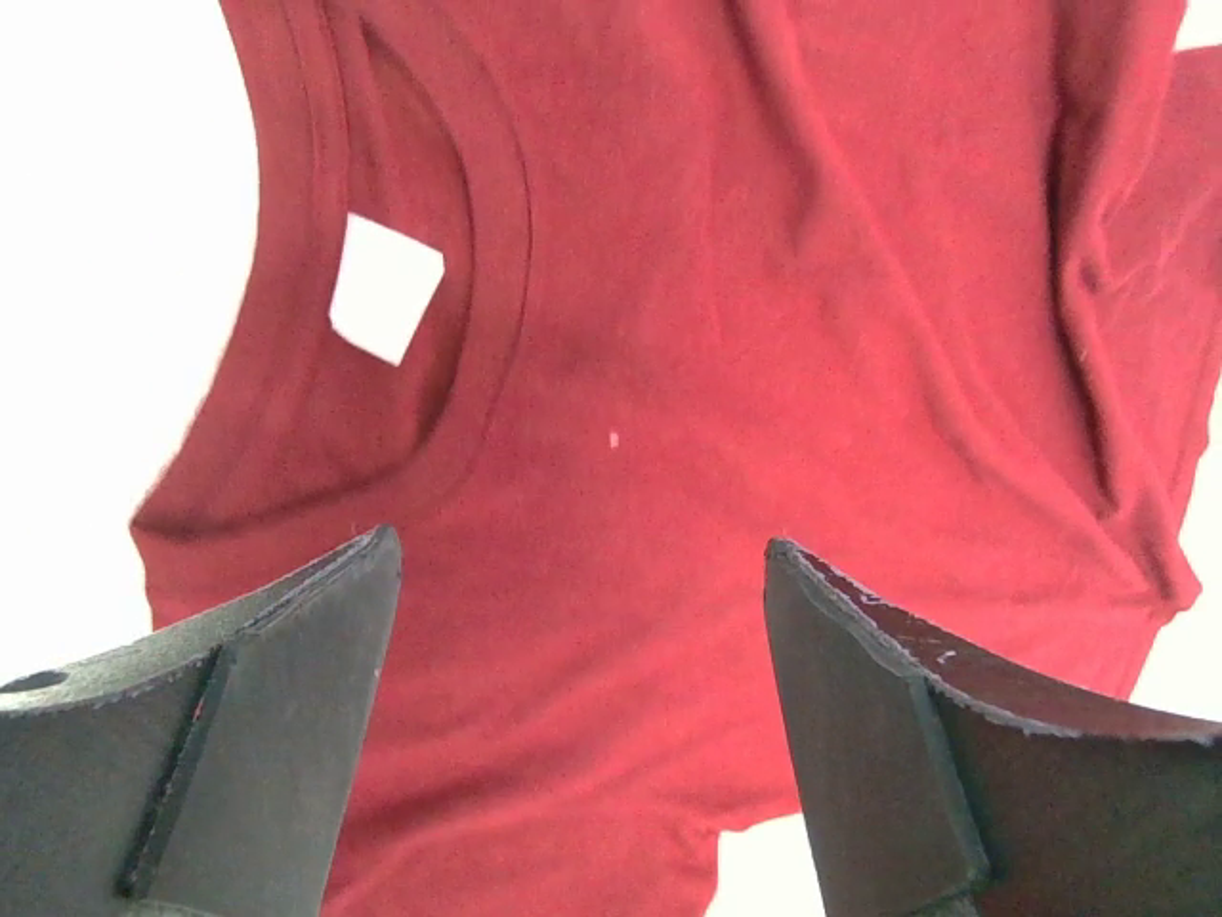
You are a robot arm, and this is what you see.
> Distance, the t-shirt located at (846,277) to the white neck label located at (392,272) (cm)? Roughly is fine.
18 centimetres
> What would you say the width of the white neck label located at (392,272) is (cm)? Roughly is fine.
3 centimetres
> i need the depth for the white neck label located at (392,272)
Answer in cm. Roughly is fine.
23 centimetres
